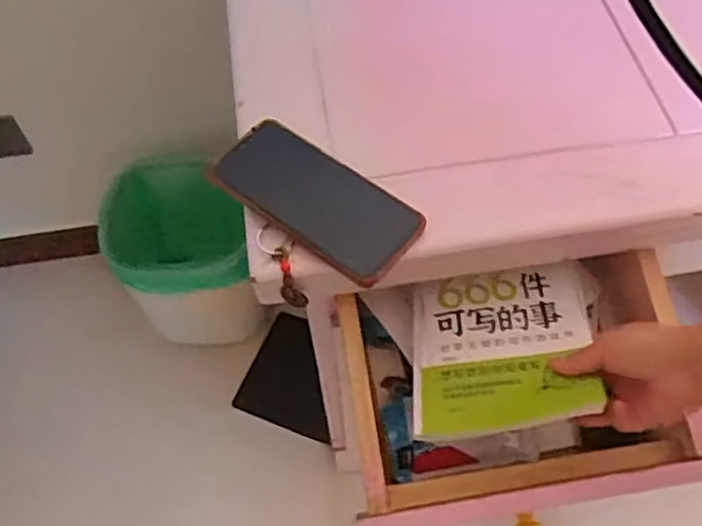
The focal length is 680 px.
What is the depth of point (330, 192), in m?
0.520
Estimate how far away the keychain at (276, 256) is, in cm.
51.6
